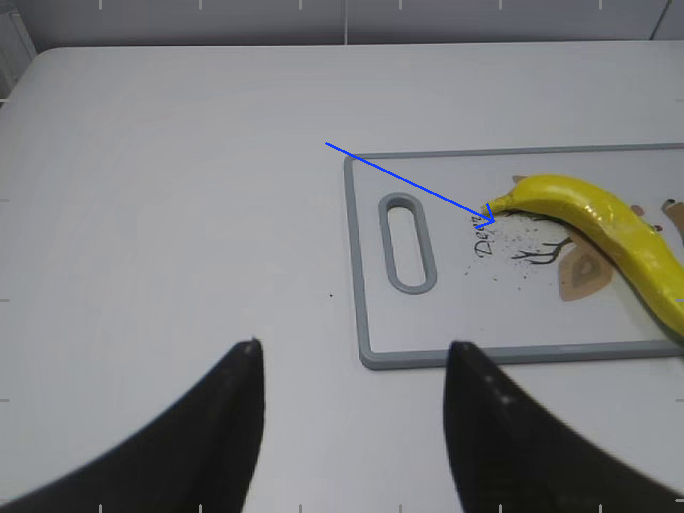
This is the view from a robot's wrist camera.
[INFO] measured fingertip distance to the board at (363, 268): 32 centimetres
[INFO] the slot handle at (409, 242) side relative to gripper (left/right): right
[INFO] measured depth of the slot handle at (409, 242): 46 centimetres
